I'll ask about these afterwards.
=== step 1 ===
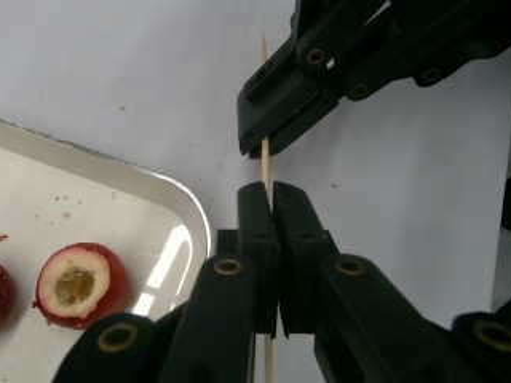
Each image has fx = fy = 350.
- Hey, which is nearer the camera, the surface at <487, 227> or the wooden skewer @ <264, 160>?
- The wooden skewer @ <264, 160>
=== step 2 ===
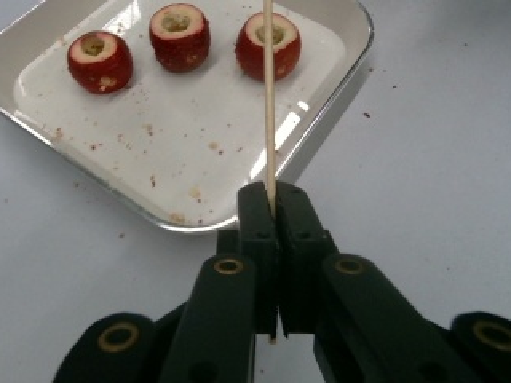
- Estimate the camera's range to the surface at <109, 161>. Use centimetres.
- Roughly 15.1 centimeters
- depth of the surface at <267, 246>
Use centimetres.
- Roughly 7.6 centimeters
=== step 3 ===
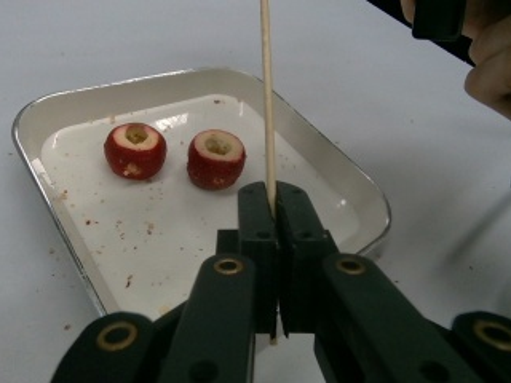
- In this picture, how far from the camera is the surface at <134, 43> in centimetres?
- Roughly 25.7 centimeters
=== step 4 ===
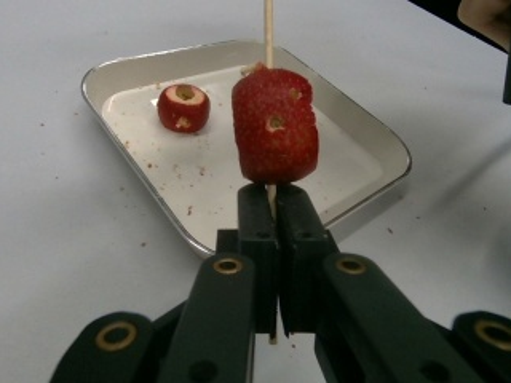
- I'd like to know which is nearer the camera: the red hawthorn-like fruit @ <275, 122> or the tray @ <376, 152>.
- The red hawthorn-like fruit
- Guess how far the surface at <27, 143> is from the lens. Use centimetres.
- Roughly 16.7 centimeters
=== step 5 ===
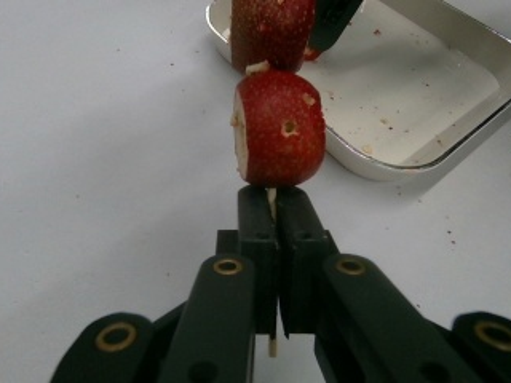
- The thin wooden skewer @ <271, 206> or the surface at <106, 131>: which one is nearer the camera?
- The thin wooden skewer @ <271, 206>
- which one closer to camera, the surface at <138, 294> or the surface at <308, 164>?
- The surface at <308, 164>
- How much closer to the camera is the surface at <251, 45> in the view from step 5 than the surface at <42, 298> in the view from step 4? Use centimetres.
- 2.9 centimeters
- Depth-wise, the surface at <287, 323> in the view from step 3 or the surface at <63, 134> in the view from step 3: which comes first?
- The surface at <287, 323> in the view from step 3
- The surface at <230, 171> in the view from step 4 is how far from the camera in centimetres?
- Roughly 18.4 centimeters
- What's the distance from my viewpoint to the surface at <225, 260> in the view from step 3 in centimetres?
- Roughly 7.0 centimeters
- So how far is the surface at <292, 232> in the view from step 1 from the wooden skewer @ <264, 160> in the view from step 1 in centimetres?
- Roughly 6.0 centimeters
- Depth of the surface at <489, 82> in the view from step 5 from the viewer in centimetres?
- Roughly 21.9 centimeters
